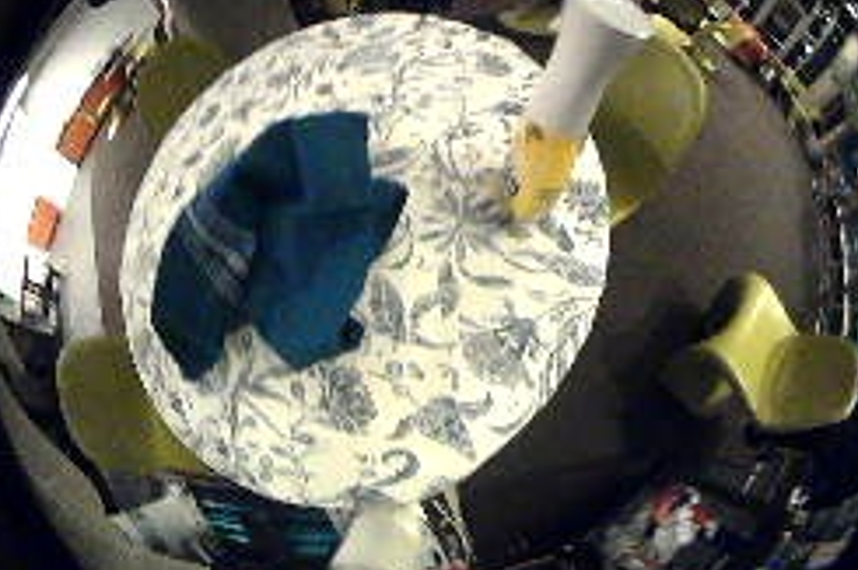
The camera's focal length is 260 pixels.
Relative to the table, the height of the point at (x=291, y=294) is 5.7 centimetres.
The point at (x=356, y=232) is 8.6 centimetres above the table.
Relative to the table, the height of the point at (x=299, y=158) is 10.9 centimetres.
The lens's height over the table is 29.6 centimetres.
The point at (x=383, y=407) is 0.0 centimetres above the table.
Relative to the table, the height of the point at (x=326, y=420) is 0.0 centimetres.
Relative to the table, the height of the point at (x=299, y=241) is 7.9 centimetres.
